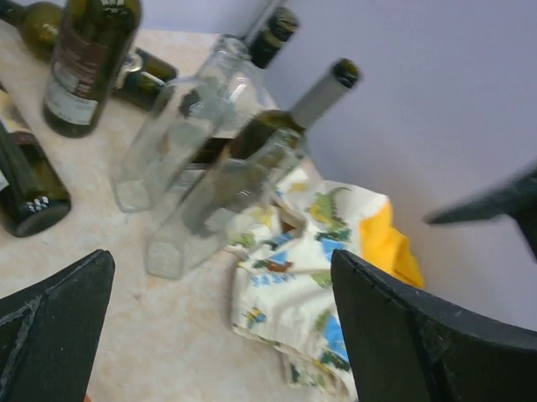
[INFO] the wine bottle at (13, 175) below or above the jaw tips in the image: above
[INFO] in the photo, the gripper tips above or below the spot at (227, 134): below
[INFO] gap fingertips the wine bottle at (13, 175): 0.30 meters
